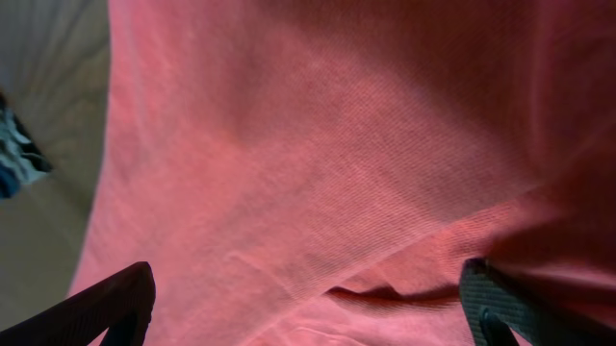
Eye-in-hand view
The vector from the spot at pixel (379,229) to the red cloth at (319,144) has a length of 0.035 m.
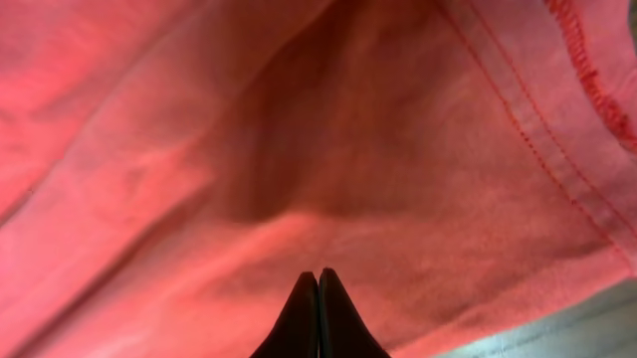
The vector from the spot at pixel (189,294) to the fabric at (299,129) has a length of 0.089 m.
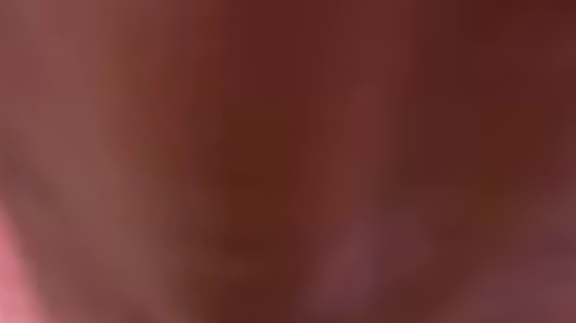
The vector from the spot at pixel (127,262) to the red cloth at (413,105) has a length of 0.044 m.
